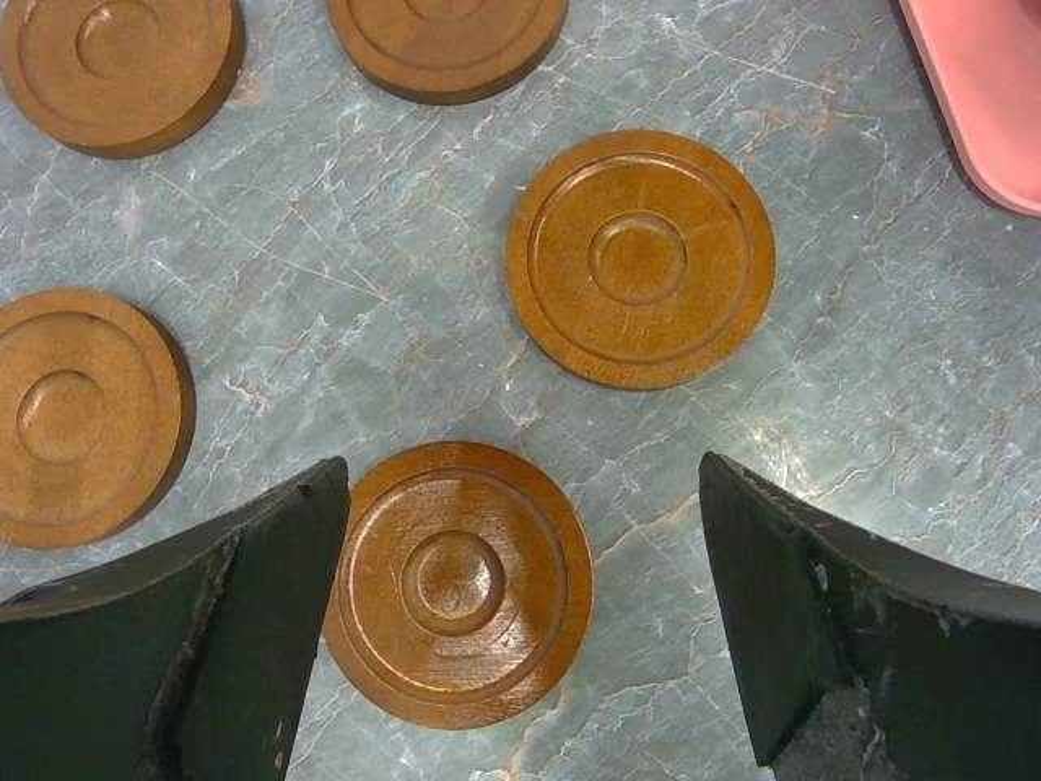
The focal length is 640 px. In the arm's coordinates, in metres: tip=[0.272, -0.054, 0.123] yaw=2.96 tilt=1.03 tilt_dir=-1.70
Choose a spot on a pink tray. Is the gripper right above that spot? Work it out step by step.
Pink tray: pixel (978, 44)
Where the gripper would land: (547, 485)
Error right in the image ~ 0.186 m
Error up in the image ~ 0.186 m
Image right, in the arm's axes = (cos(yaw), sin(yaw)) = (cos(2.96), sin(2.96)) = (-0.984, 0.181)
Image up, in the arm's axes = (-sin(yaw), cos(yaw)) = (-0.181, -0.984)
Move = error right * image right + error up * image up = 0.186 * (-0.984, 0.181) + 0.186 * (-0.181, -0.984) = (-0.217, -0.149) m
Target = tip + move = (0.272, -0.054) + (-0.217, -0.149) = (0.055, -0.203) m
Length of the move = sqrt((-0.217)**2 + (-0.149)**2) = 0.263 m
Lined up (within 0.02 m)? 0.263 >= 0.02, so no
